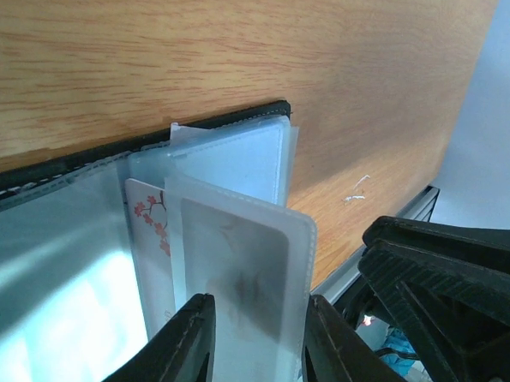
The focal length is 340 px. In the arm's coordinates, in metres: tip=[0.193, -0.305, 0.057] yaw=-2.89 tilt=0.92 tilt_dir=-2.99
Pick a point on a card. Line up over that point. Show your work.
Card: pixel (147, 206)
Spot straight below the gripper: (258, 312)
Offset right in the picture ≈ -0.006 m
Offset up in the picture ≈ 0.024 m
Picture right, in the arm's axes = (cos(yaw), sin(yaw)) = (cos(-2.89), sin(-2.89)) = (-0.969, -0.249)
Picture up, in the arm's axes = (-sin(yaw), cos(yaw)) = (0.249, -0.969)
Move = offset right * picture right + offset up * picture up = -0.006 * (-0.969, -0.249) + 0.024 * (0.249, -0.969) = (0.012, -0.022) m
New position = tip + move = (0.193, -0.305) + (0.012, -0.022) = (0.205, -0.327) m
Length of the move = sqrt(0.012^2 + (-0.022)^2) = 0.025 m
Lined up already (within 0.02 m)? 0.025 >= 0.02, so no
